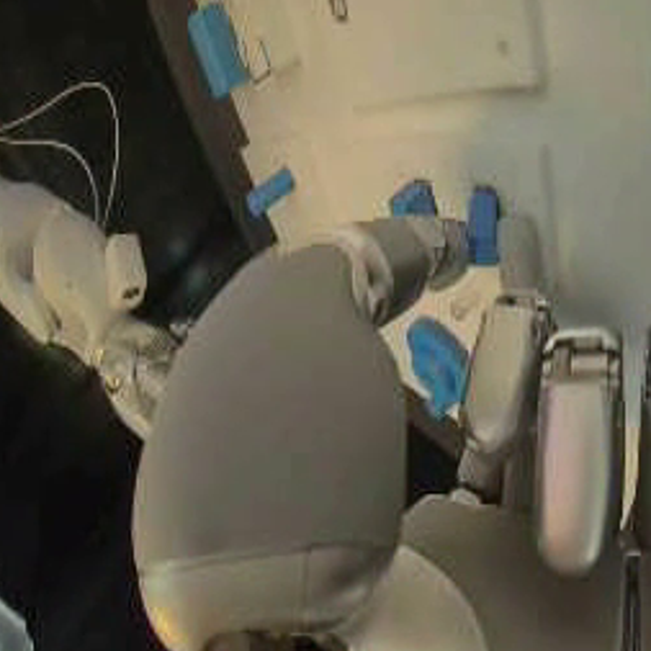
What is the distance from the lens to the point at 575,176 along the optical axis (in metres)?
0.087

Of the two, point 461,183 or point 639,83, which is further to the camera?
point 461,183

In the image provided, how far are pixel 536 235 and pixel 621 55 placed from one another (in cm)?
6.1

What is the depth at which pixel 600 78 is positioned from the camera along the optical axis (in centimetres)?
6.5

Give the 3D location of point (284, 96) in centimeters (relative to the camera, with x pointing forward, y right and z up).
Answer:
(23.1, -3.6, 12.7)

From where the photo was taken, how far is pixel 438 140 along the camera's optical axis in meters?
0.131

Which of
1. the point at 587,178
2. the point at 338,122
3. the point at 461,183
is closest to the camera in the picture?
the point at 587,178

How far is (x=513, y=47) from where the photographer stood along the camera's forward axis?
79 millimetres

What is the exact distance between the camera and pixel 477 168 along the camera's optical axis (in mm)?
120

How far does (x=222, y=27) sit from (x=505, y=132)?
0.244m

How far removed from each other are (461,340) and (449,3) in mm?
163

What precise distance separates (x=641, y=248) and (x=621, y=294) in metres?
0.019

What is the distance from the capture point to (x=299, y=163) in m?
0.260

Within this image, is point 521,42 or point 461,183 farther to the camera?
point 461,183

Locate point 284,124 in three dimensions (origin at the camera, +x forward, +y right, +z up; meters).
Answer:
(0.253, -0.037, 0.120)

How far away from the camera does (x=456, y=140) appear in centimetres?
12.2

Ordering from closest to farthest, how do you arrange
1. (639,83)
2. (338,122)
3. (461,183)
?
1. (639,83)
2. (461,183)
3. (338,122)

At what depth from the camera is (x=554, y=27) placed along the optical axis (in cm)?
6.8

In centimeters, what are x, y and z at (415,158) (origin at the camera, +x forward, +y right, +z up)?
(14.8, 3.9, 6.1)

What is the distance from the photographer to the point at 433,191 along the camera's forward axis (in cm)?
14.7

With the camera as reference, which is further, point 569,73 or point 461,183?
point 461,183
